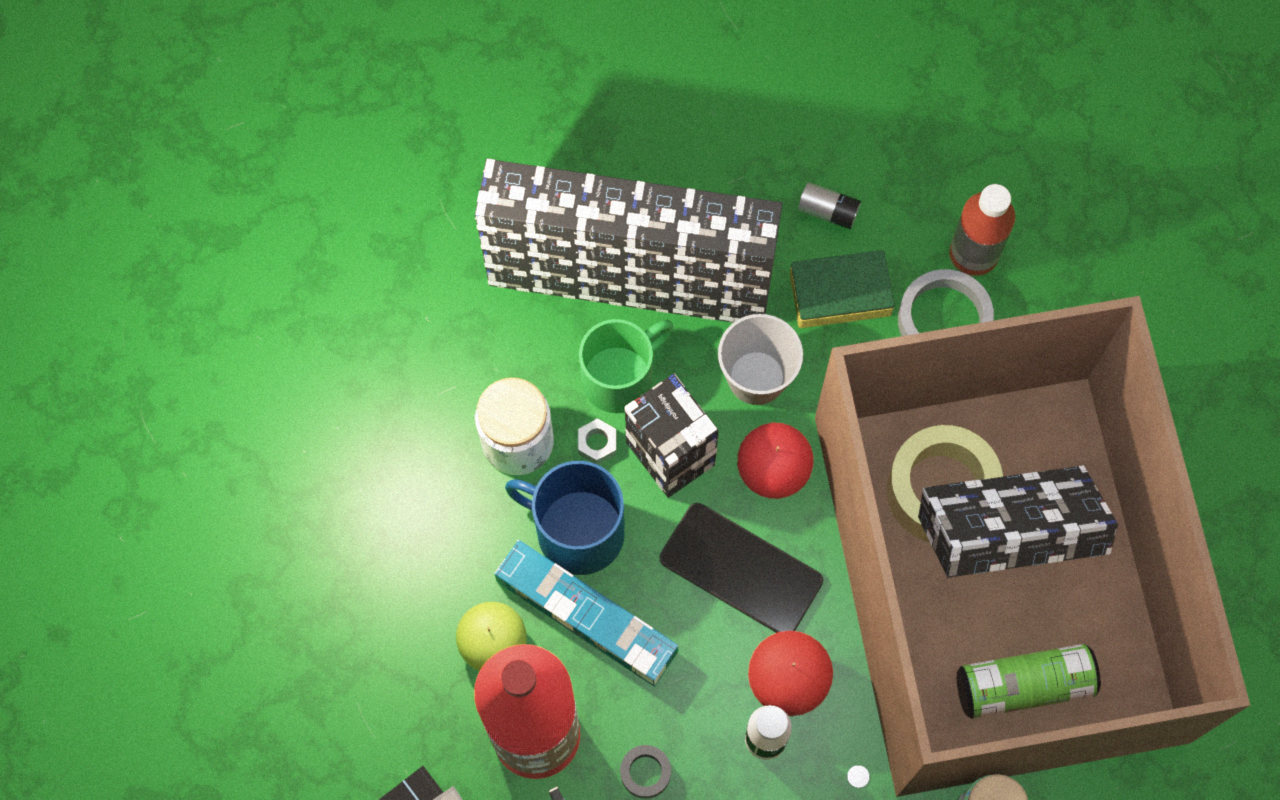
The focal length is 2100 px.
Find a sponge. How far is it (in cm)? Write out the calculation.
Pixel: (841, 289)
Edge pixels: (793, 295), (889, 282)
Size in pixels = √((889 − 793)² + (295 − 282)²) = 97 px
Physical size ≈ 10.3 cm
Distance = focal length × physical size ÷ size in pixels = 2100 × 10.3 ÷ 97 = 223.0 cm
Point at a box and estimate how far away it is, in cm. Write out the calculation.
Pixel: (586, 613)
Edge pixels: (505, 559), (667, 666)
Size in pixels = √((667 − 505)² + (666 − 559)²) = 194 px
Physical size ≈ 19.7 cm
Distance = focal length × physical size ÷ size in pixels = 2100 × 19.7 ÷ 194 = 213.2 cm
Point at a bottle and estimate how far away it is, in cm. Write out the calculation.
Pixel: (528, 710)
Edge pixels: (486, 730), (573, 693)
Size in pixels = √((573 − 486)² + (730 − 693)²) = 95 px
Physical size ≈ 8.3 cm
Distance = focal length × physical size ÷ size in pixels = 2100 × 8.3 ÷ 95 = 183.5 cm
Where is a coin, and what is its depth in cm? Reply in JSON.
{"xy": [858, 776], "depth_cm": 208.4}
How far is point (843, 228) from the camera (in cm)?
227.0
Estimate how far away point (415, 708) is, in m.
2.109
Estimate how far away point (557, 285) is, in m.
2.215
